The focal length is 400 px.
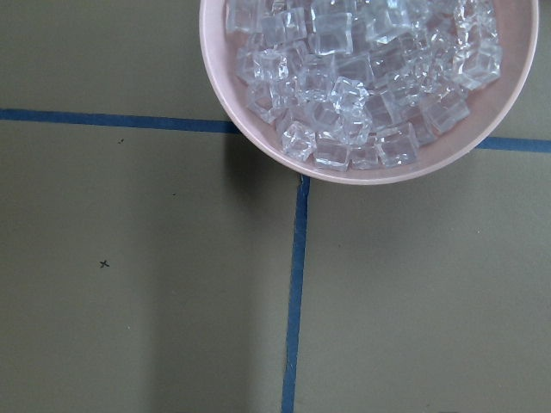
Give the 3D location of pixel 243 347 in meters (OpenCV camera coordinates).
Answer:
(-0.029, 0.122, 0.341)

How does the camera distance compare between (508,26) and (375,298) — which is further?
(375,298)

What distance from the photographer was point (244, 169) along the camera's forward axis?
0.342 m

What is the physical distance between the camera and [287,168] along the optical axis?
1.115ft

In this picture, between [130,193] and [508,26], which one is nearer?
[508,26]

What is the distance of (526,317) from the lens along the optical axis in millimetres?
328

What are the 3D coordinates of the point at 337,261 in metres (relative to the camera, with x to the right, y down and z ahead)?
(0.051, 0.047, 0.337)

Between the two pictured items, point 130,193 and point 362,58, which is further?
point 130,193

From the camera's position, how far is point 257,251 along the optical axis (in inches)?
13.43

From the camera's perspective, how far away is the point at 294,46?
0.907 feet

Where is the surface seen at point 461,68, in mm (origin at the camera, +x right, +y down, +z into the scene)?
(126, -93, 271)

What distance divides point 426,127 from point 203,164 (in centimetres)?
18.2

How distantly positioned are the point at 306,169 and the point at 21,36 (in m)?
0.298

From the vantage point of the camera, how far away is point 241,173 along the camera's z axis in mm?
343

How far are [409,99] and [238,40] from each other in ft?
0.416

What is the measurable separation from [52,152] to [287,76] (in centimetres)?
22.4

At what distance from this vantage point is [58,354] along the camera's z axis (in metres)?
0.350

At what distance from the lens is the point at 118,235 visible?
34.8 cm

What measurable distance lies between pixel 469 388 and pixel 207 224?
25.8cm

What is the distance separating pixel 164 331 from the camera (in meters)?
0.345

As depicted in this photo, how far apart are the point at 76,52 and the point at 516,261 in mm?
419
